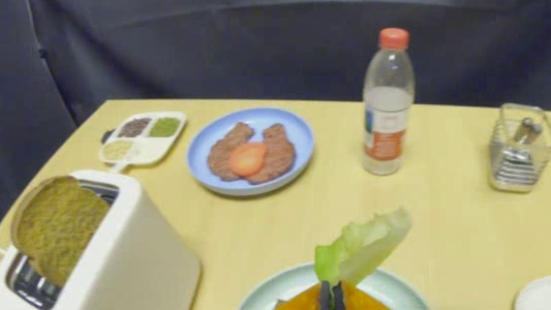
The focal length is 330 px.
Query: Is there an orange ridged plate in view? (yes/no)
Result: no
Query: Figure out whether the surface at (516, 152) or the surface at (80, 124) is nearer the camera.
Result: the surface at (516, 152)
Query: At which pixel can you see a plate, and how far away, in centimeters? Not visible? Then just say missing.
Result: (407, 295), 28.8 cm
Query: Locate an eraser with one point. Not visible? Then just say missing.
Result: missing
